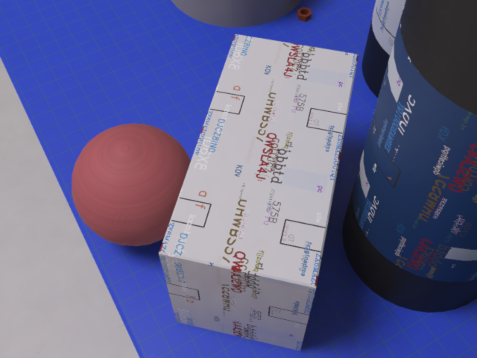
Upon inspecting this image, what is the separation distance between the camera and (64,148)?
38.3cm

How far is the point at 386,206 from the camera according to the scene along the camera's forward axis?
0.881 feet

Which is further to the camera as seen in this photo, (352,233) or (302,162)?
(352,233)

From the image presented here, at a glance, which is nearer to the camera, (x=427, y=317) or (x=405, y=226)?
(x=405, y=226)

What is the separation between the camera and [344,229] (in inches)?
13.30

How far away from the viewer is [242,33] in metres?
0.440

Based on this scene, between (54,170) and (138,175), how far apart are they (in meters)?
0.103

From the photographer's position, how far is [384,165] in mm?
255

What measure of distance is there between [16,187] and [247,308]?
3.697 ft

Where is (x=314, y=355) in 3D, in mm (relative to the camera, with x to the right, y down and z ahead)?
(39, 91, 308)

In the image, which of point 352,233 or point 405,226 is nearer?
point 405,226

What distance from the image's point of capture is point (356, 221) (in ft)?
1.012

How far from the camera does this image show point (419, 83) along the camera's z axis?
0.209 m

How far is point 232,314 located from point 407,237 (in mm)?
90

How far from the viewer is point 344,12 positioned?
1.482ft

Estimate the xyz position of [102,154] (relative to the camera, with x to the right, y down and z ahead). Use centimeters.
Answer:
(-6.8, -1.2, 30.0)

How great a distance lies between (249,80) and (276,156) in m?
0.049
